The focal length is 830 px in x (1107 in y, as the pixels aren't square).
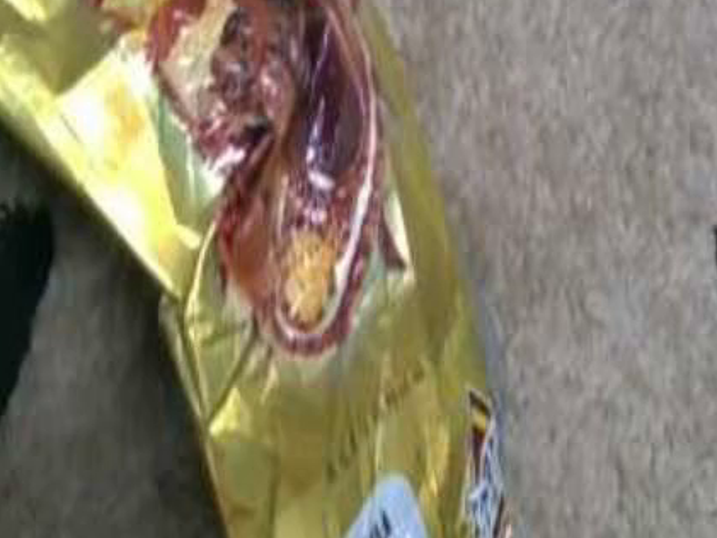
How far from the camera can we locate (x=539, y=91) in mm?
185

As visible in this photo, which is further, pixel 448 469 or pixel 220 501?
pixel 448 469

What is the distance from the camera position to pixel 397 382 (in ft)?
0.411

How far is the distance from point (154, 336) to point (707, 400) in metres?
0.137

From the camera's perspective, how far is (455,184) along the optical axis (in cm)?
16.3

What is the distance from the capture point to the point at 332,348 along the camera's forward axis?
0.117 meters

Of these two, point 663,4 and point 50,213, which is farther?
point 663,4

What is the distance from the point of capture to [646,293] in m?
0.193

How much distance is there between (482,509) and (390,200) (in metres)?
0.041

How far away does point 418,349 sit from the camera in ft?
0.425

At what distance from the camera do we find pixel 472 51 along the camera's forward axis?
0.174 meters

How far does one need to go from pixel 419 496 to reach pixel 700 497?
3.65 inches

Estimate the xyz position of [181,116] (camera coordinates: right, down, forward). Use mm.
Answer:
(-24, -15, 109)

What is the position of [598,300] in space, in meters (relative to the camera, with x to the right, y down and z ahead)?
(0.052, 0.005, 0.182)

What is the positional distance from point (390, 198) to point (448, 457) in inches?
1.26

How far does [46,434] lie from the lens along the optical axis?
0.358 ft

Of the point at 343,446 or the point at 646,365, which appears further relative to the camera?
the point at 646,365

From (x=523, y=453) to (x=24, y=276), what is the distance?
0.095 metres

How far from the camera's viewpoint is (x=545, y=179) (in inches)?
7.08

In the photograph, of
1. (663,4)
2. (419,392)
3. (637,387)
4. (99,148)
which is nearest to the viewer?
(99,148)

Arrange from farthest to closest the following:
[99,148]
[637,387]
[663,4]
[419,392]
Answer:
[663,4], [637,387], [419,392], [99,148]

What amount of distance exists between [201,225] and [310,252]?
0.017 m

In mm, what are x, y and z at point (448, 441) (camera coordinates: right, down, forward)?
(14, 21, 132)
